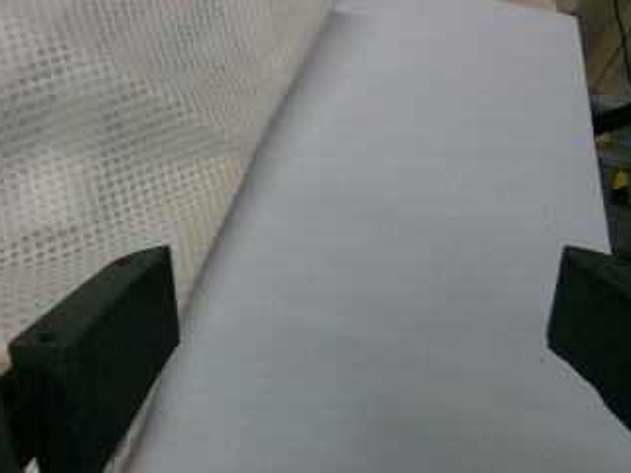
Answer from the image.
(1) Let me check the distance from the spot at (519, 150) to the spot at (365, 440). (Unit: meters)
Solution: 0.165
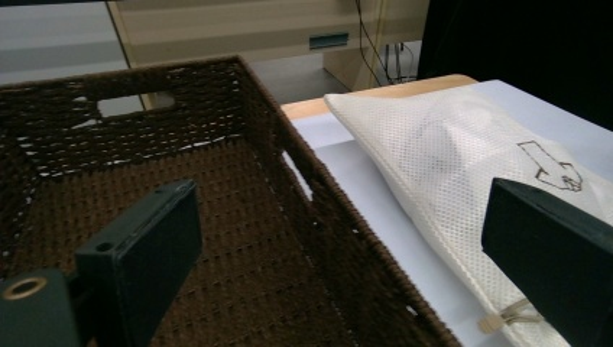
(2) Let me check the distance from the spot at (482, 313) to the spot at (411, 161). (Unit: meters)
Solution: 0.152
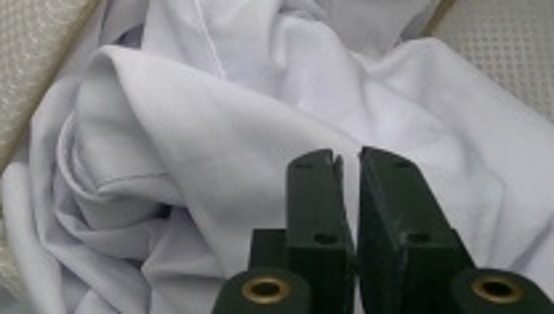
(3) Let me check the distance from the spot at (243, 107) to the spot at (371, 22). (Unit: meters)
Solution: 0.130
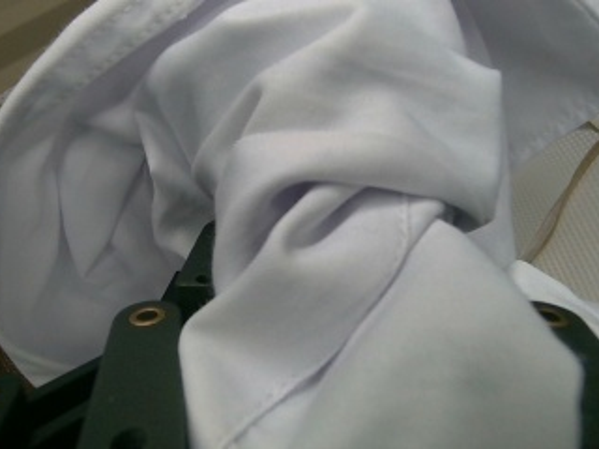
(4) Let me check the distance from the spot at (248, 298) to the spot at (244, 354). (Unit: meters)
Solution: 0.010
